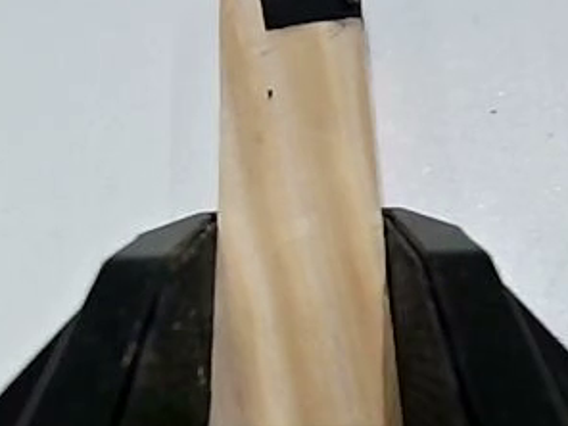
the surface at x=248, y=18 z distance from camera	10.6 cm
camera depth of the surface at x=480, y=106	11.6 cm
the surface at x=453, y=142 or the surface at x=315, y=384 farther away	the surface at x=453, y=142
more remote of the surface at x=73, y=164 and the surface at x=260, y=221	the surface at x=73, y=164
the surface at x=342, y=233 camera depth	9.0 cm
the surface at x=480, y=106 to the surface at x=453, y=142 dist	1.0 cm
